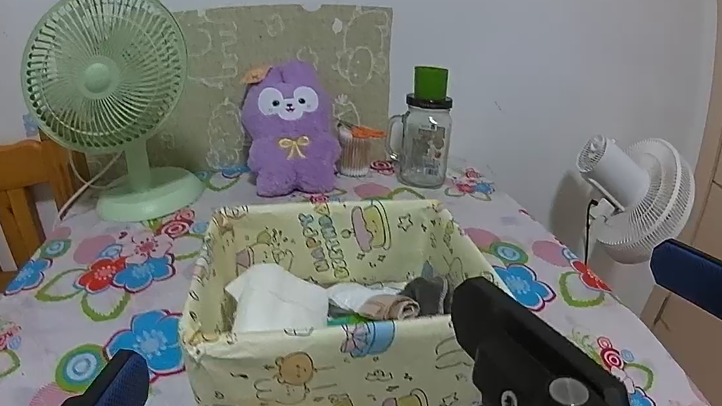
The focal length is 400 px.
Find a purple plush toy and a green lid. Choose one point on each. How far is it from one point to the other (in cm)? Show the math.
Purple plush toy: at (296, 149), depth: about 55.9 cm
Green lid: at (430, 78), depth: about 53.4 cm
Gap in the image plane: about 22.2 cm
Depth gap = 55.9 - 53.4 = 2.5 cm
Distance = sqrt(gap in the image plane^2 + depth gap^2) = sqrt(22.2^2 + 2.5^2) = 22.3 cm
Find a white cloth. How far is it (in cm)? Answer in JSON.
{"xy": [274, 299], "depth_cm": 27.9}
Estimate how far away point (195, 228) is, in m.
0.50
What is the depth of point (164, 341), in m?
0.32
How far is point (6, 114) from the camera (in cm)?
56.4
